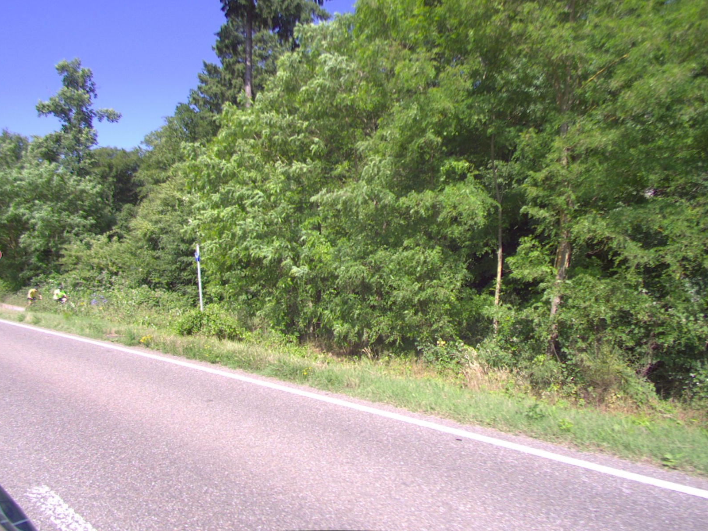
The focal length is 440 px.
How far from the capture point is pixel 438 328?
9666 mm

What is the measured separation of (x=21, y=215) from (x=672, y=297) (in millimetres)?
38493

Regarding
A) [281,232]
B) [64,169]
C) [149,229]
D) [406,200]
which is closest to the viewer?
[406,200]

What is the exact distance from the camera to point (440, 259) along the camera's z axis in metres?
9.06

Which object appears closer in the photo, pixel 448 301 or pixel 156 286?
pixel 448 301

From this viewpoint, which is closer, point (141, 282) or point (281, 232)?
point (281, 232)

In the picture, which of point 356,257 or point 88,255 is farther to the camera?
point 88,255

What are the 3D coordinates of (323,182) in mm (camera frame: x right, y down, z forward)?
(-839, -2207, 12101)

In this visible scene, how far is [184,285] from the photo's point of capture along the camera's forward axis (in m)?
27.6

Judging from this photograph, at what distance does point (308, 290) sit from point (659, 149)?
778 centimetres

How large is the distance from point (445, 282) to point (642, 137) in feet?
14.0

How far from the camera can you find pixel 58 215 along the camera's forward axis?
34.4m

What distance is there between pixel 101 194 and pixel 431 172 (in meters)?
36.4

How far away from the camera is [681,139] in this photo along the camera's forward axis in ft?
26.8

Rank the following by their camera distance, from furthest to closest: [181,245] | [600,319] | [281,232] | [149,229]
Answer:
[149,229] > [181,245] > [281,232] > [600,319]

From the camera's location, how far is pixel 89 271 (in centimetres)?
2980

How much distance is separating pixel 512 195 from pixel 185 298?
19.0m

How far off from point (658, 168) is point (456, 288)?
399 centimetres

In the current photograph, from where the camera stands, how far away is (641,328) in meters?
8.74

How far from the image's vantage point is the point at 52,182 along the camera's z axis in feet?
122

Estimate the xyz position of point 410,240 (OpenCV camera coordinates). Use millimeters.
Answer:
(1274, -542, 10065)

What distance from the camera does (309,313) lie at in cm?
1129

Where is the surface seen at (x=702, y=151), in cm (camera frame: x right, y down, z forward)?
(612, -194, 803)
